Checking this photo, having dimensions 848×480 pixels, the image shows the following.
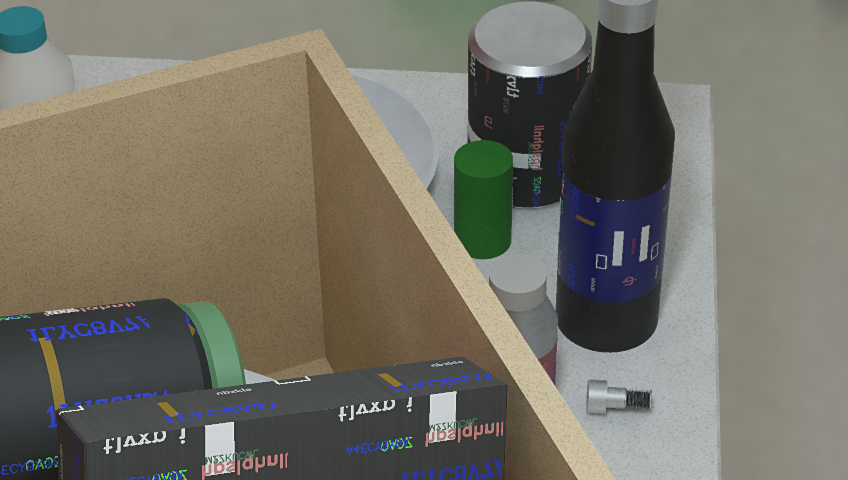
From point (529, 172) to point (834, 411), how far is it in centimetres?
98.7

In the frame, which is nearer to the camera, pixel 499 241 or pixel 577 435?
pixel 577 435

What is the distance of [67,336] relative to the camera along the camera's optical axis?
2.640 ft

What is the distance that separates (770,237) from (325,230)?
1328mm

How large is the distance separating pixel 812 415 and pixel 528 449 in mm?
1320

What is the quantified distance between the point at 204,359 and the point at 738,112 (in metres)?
1.729

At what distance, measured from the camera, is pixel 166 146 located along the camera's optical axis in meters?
0.986

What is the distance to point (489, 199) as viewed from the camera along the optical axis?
3.805 feet

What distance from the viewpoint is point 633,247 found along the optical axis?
42.46 inches

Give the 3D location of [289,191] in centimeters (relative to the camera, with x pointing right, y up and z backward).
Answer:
(-7.1, 2.5, -103.7)

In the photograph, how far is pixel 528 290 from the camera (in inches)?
39.88

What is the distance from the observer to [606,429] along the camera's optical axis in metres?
1.087

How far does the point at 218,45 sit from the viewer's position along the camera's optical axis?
258.6cm

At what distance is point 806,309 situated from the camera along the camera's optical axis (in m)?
2.203

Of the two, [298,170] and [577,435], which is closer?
[577,435]

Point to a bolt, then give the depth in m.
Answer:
[614, 397], 1.086 m

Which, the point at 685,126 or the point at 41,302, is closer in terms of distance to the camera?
the point at 41,302

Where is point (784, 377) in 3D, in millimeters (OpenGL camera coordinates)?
(388, -148, -2126)

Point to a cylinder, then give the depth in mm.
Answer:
(483, 198), 1159 mm
